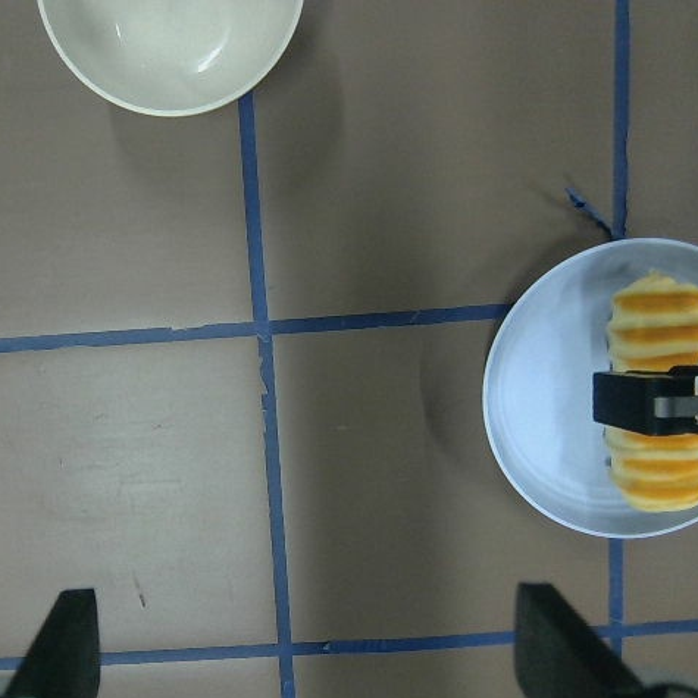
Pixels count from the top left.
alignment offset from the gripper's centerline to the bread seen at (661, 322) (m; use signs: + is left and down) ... (-0.240, -0.048)
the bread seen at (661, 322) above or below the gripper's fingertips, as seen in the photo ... above
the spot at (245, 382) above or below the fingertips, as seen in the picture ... above
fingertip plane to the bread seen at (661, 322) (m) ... 0.269
